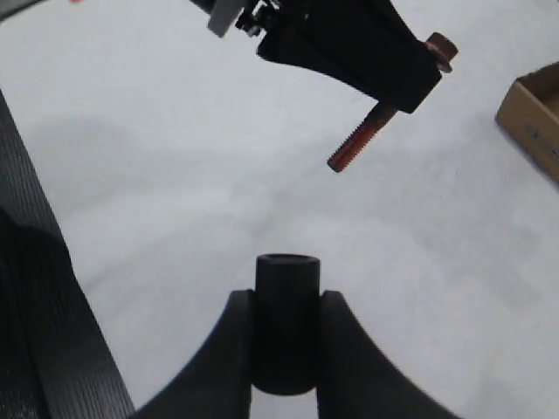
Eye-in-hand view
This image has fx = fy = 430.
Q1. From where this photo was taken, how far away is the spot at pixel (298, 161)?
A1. 0.417 metres

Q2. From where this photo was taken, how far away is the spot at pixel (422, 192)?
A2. 0.386 metres

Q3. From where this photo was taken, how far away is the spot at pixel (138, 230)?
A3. 0.401 metres

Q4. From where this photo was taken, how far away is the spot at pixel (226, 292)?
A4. 0.362 metres

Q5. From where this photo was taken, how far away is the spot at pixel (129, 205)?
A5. 0.415 metres

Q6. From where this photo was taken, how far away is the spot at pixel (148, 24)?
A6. 0.542 metres

